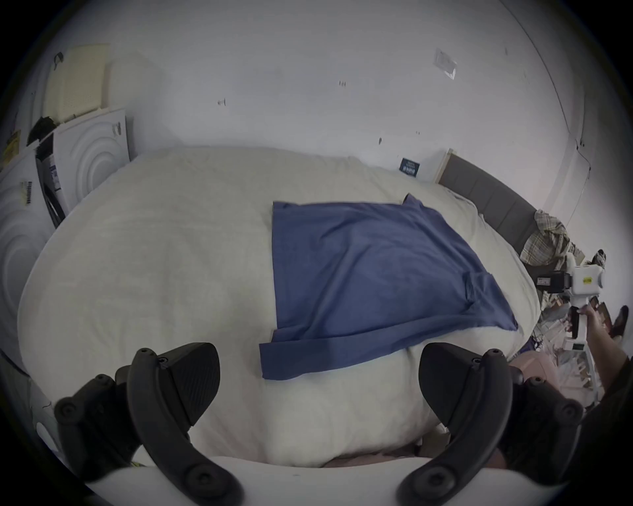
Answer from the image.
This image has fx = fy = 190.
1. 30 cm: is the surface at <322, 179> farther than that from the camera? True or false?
True.
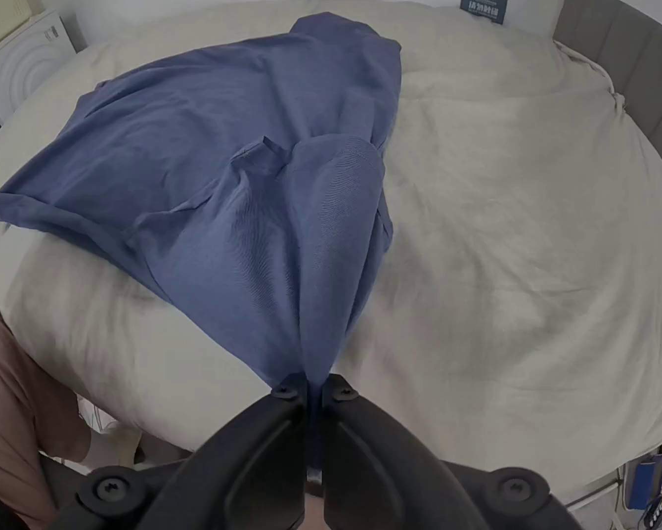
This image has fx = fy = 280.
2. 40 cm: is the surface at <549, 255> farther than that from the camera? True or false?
False.
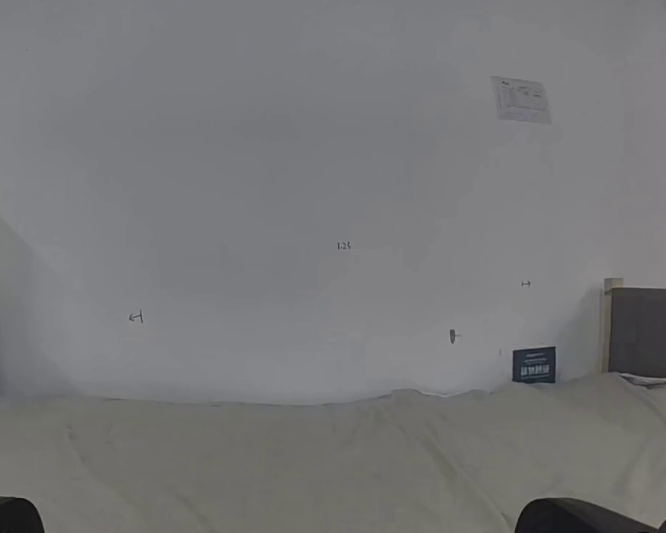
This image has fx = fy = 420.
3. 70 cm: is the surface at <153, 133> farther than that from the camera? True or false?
True.
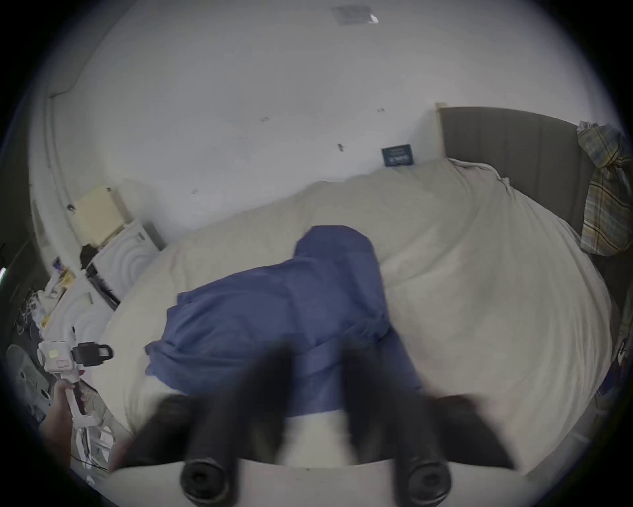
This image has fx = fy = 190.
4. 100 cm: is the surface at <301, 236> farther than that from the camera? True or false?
False.
